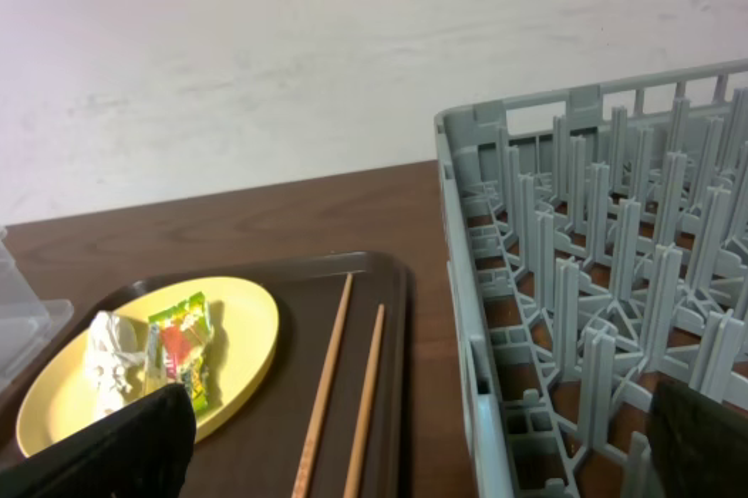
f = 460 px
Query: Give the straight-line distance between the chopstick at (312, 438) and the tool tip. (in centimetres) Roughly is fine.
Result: 21
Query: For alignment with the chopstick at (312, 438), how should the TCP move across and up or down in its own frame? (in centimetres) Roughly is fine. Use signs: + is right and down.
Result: (-6, 15)
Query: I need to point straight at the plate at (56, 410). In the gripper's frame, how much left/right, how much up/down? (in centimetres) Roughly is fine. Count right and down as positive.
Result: (-26, 17)
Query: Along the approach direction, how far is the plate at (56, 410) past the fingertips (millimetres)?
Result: 180
